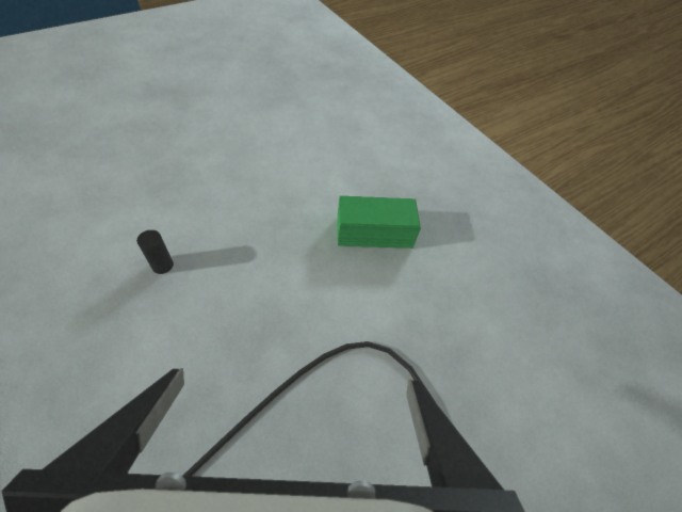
camera depth of the spot at pixel (147, 190)	12.6 inches.
the cap at pixel (155, 251) range from camera	10.2 inches.
the spot at pixel (613, 264) camera distance	12.5 inches.
sensor-to-spot at pixel (633, 511) distance	8.6 inches.
